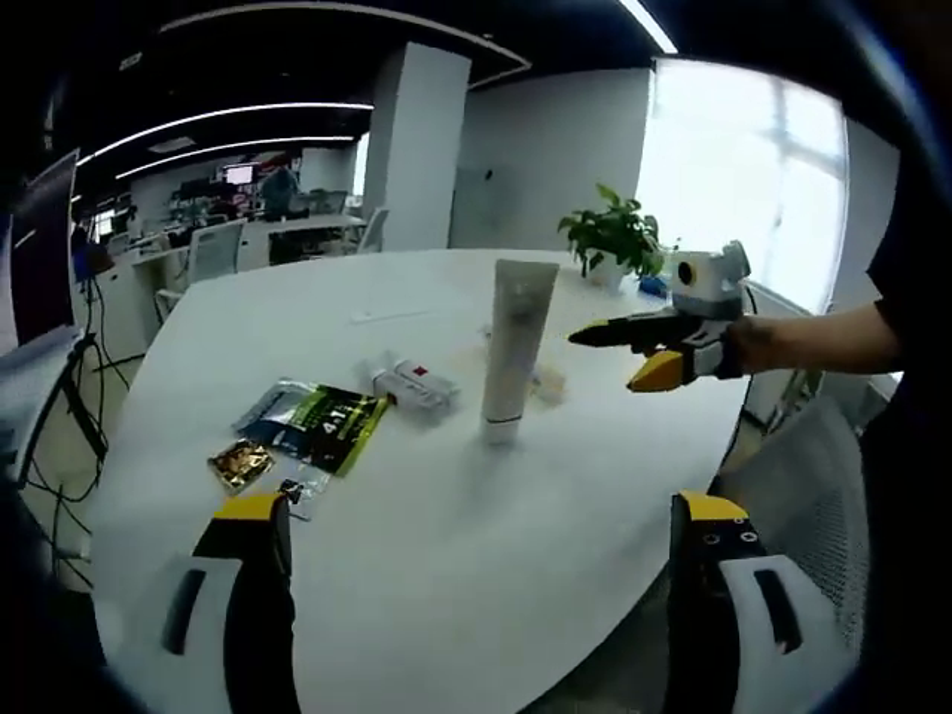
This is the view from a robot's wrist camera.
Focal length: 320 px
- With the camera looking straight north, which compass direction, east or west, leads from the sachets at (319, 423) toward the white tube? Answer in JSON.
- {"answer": "east"}
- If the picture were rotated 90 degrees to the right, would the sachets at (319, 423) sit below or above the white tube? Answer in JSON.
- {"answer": "above"}
